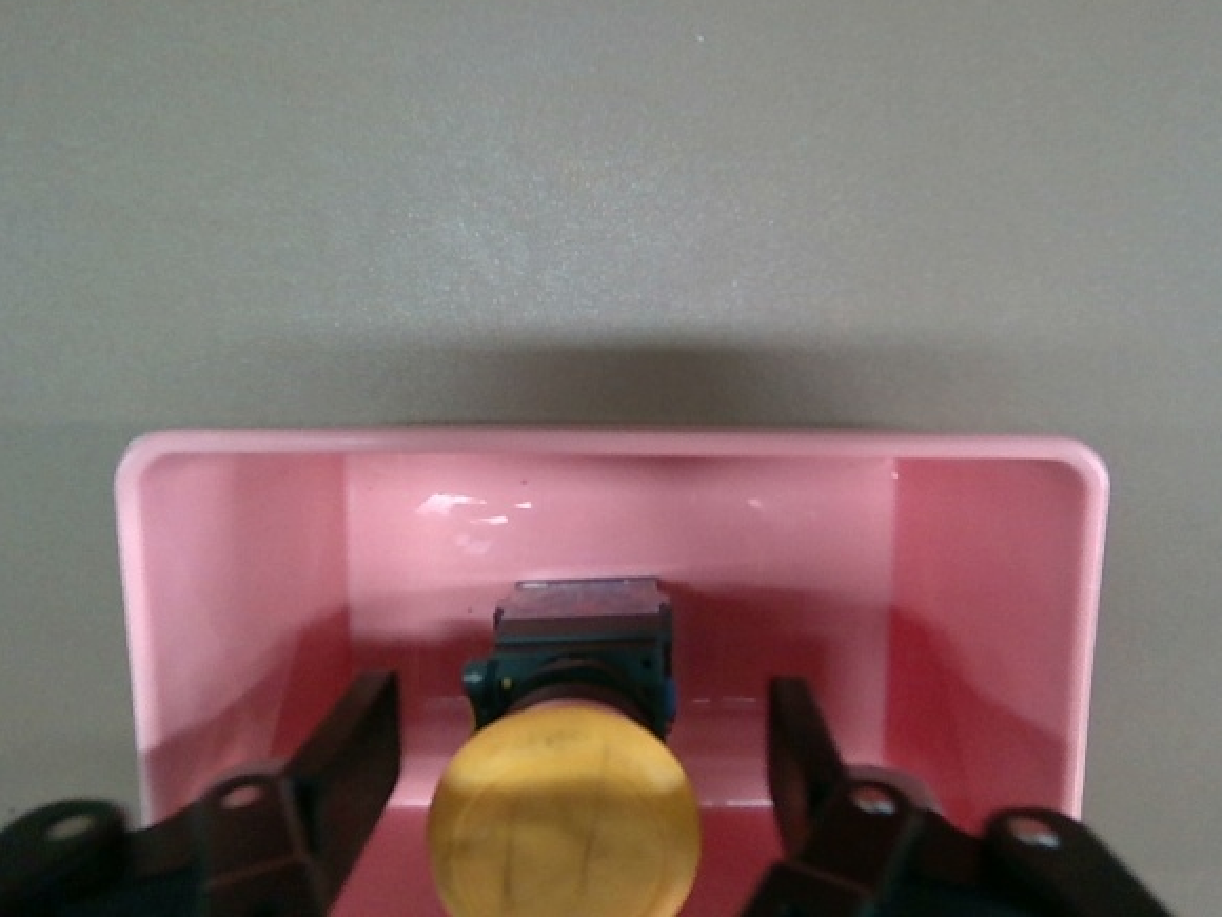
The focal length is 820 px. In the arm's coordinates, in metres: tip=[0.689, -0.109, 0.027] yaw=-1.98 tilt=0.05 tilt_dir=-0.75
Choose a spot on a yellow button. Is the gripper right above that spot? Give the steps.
Yellow button: pixel (565, 812)
Spot straight below the gripper: (590, 711)
Gap right in the image: about -0.002 m
Gap up in the image: about 0.009 m, ignoring height (the point only appears below the landing spot because of the viewpoint)
Image right, in the arm's axes = (cos(yaw), sin(yaw)) = (cos(-1.98), sin(-1.98)) = (-0.398, -0.917)
Image up, in the arm's axes = (-sin(yaw), cos(yaw)) = (0.917, -0.398)
Move = gap right * image right + gap up * image up = -0.002 * (-0.398, -0.917) + 0.009 * (0.917, -0.398) = (0.009, -0.002) m
New position = tip + move = (0.689, -0.109) + (0.009, -0.002) = (0.698, -0.111) m
Length of the move = sqrt(0.009^2 + (-0.002)^2) = 0.009 m
Lined up (within 0.02 m)? 0.009 < 0.02, so yes
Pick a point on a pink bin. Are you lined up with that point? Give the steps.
Pink bin: pixel (917, 574)
Spot straight below the gripper: (590, 711)
Gap right in the image: about 0.072 m
Gap up in the image: about 0.023 m
Image right, in the arm's axes = (cos(yaw), sin(yaw)) = (cos(-1.98), sin(-1.98)) = (-0.398, -0.917)
Image up, in the arm's axes = (-sin(yaw), cos(yaw)) = (0.917, -0.398)
Move = gap right * image right + gap up * image up = 0.072 * (-0.398, -0.917) + 0.023 * (0.917, -0.398) = (-0.008, -0.075) m
New position = tip + move = (0.689, -0.109) + (-0.008, -0.075) = (0.681, -0.184) m
Length of the move = sqrt((-0.008)^2 + (-0.075)^2) = 0.075 m
Lined up (within 0.02 m)? 0.075 >= 0.02, so no
